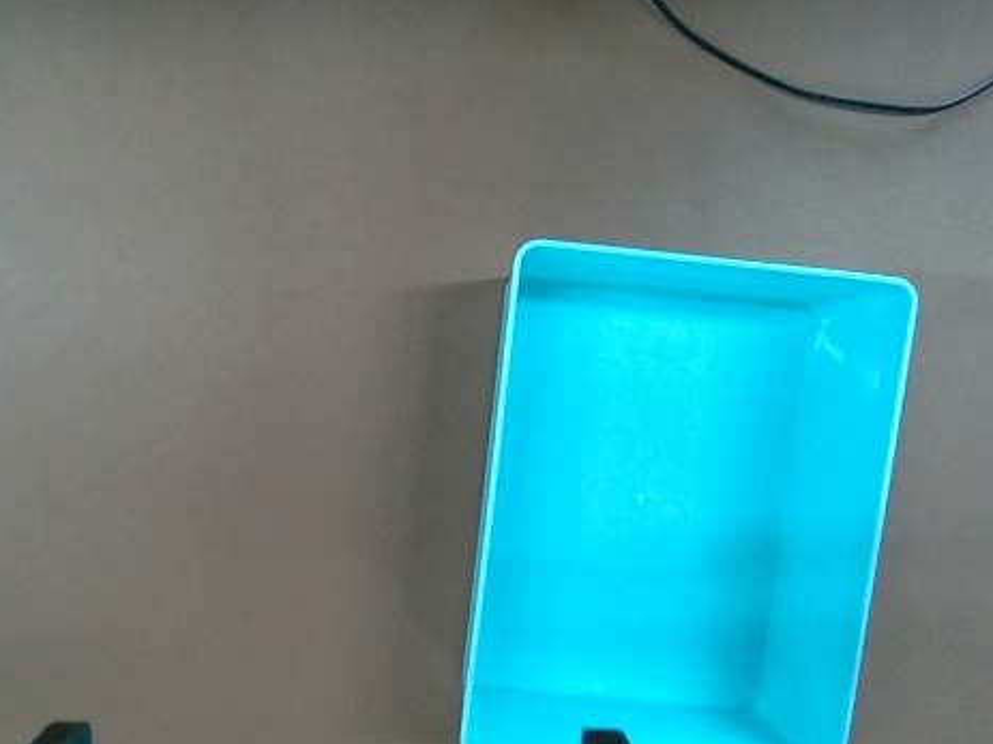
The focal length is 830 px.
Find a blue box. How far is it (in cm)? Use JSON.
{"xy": [700, 408], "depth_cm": 58.8}
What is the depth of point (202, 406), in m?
0.59
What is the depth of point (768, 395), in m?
0.59
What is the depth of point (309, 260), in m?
0.58
